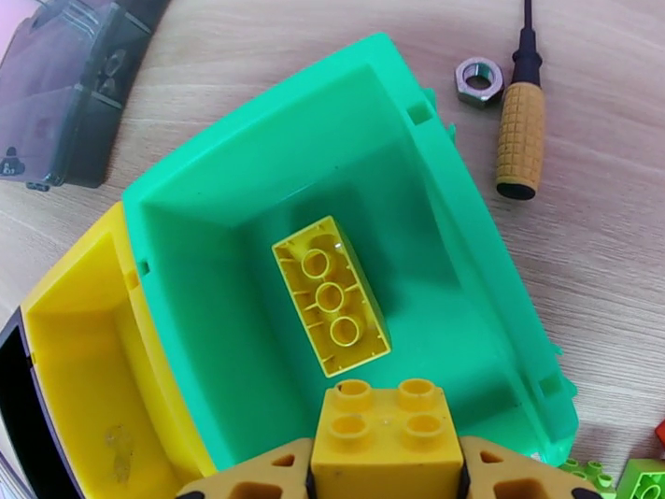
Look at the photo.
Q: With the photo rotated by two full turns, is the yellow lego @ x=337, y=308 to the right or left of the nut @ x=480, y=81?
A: Left.
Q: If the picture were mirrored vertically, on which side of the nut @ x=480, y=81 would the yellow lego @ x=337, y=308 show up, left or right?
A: Left.
